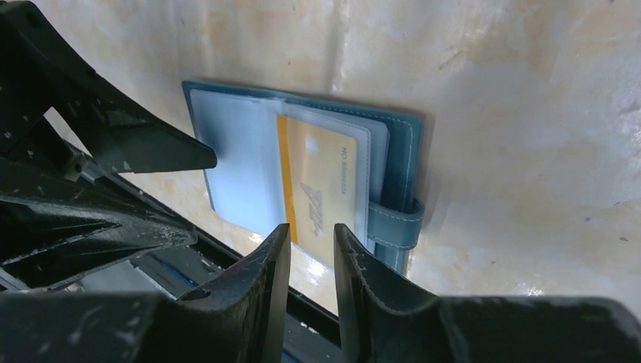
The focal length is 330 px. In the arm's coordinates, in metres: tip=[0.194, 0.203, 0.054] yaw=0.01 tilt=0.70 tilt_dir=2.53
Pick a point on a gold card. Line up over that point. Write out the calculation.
Gold card: at (317, 149)
Where the gripper would land: (338, 206)
Error right in the image: about -0.015 m
Error up in the image: about 0.027 m
Image right, in the arm's axes = (cos(yaw), sin(yaw)) = (cos(0.01), sin(0.01)) = (1.000, 0.010)
Image up, in the arm's axes = (-sin(yaw), cos(yaw)) = (-0.010, 1.000)
Move = error right * image right + error up * image up = -0.015 * (1.000, 0.010) + 0.027 * (-0.010, 1.000) = (-0.015, 0.027) m
Target = tip + move = (0.194, 0.203) + (-0.015, 0.027) = (0.179, 0.230) m
Distance to move = sqrt((-0.015)^2 + 0.027^2) = 0.031 m
Lined up already (within 0.02 m)? 0.031 >= 0.02, so no
